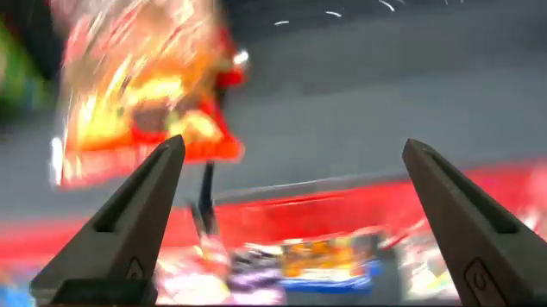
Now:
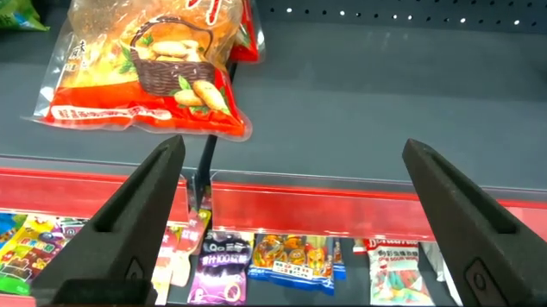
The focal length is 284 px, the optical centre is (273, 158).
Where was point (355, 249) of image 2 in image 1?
[383, 243]
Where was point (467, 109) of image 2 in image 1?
[453, 85]
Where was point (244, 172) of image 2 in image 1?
[244, 189]
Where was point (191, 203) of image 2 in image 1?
[201, 229]
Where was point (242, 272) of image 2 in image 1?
[273, 285]
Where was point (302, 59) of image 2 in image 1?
[285, 70]
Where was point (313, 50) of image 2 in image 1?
[295, 59]
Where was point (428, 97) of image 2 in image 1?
[413, 80]
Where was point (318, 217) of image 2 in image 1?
[324, 219]
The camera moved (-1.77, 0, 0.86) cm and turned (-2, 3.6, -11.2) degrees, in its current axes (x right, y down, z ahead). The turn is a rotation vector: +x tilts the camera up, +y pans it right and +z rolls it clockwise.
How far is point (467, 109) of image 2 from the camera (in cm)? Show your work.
In image 1: (453, 85)
Lens distortion: small
Without the rotation = (453, 85) rotated by (2, -3.6, 11.2) degrees = (441, 111)
Parallax in x = 441 − 467 = -26 px
Pixels from centre = 441 − 273 = 168 px
Depth = (focal length × move right − pixels from centre × move ahead) / parallax = (284 × (-1.77) − 168 × 0.86) / (-26) = (-502.68 − 144.48) / (-26) = -647.16 / (-26) = 24.9 cm
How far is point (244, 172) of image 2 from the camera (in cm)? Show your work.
In image 1: (244, 189)
Lens distortion: small
Without the rotation = (244, 189) rotated by (2, -3.6, 11.2) degrees = (221, 171)
Parallax in x = 221 − 244 = -23 px
Pixels from centre = 221 − 273 = -52 px
Depth = (focal length × move right − pixels from centre × move ahead) / parallax = (284 × (-1.77) − (-52) × 0.86) / (-23) = (-502.68 − (-44.72)) / (-23) = -457.96 / (-23) = 19.9 cm
